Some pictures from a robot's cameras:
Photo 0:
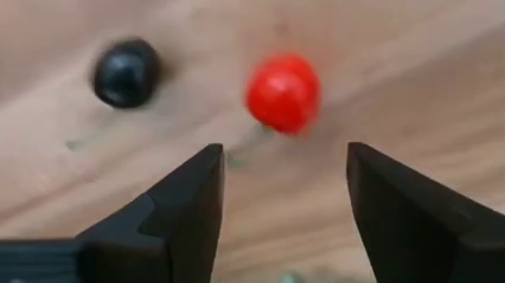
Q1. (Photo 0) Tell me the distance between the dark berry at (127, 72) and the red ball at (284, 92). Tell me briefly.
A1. It's about 0.05 m.

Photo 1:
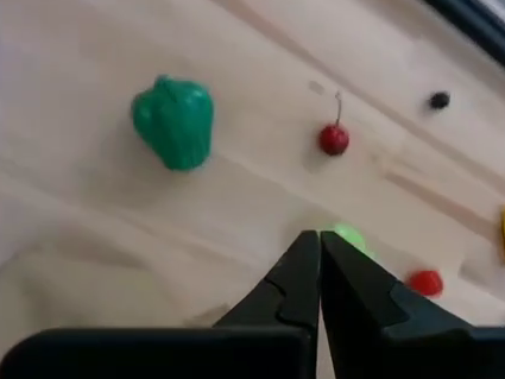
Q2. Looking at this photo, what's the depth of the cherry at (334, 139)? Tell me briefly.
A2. About 0.28 m.

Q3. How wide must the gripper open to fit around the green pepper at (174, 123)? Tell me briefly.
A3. Looks like 0.05 m.

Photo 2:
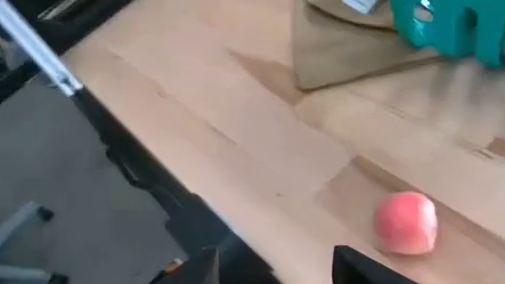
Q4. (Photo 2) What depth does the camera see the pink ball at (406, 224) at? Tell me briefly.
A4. Roughly 0.18 m.

